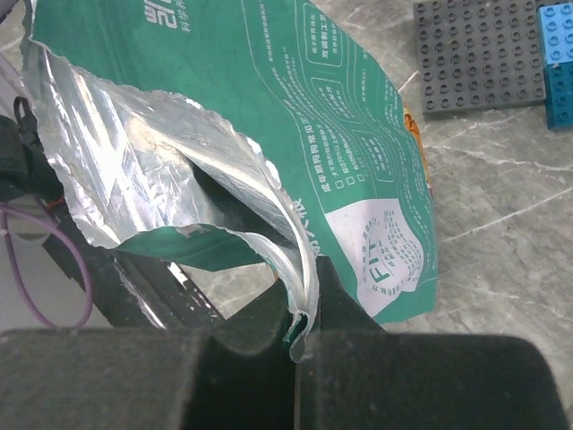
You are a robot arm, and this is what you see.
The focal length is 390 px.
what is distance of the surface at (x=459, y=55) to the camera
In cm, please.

40.1

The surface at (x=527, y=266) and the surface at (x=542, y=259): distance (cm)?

1.7

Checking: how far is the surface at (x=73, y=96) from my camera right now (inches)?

4.6

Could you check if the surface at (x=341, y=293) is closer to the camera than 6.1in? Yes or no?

yes

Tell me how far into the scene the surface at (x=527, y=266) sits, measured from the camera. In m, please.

0.390

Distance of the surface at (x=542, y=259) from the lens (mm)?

386

